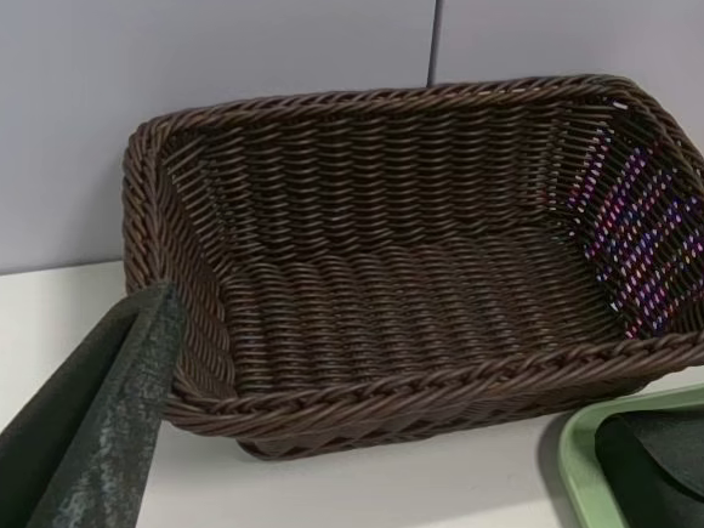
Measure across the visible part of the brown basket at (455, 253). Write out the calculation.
Real span ≈ 18.8 cm
Edge pixels: (422, 89), (471, 426)
Apparent span = √((471 − 422)² + (426 − 89)²) = 341 px
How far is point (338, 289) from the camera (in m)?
0.470
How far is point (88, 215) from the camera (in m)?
0.458
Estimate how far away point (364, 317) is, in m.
0.458
